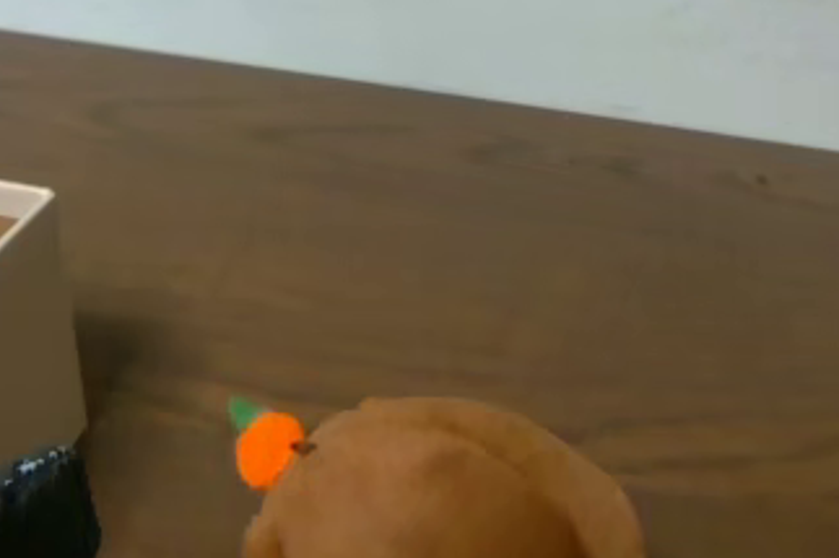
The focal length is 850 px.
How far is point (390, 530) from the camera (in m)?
0.202
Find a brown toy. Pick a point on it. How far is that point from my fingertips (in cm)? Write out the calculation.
Where the fingertips would meet: at (476, 521), depth ≈ 9.5 cm
Brown toy: at (442, 541), depth ≈ 19.7 cm
Ahead = object depth − fingertip depth = 19.7 − 9.5 = 10.2 cm
Right of the fingertips ≈ -0.8 cm
Down from the fingertips ≈ 4.2 cm
Straight-line distance = √(ahead² + right² + down²) = √(10.2² + (-0.8)² + 4.2²) = 11.1 cm
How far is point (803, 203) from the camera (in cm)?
54.2
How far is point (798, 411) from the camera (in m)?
0.370
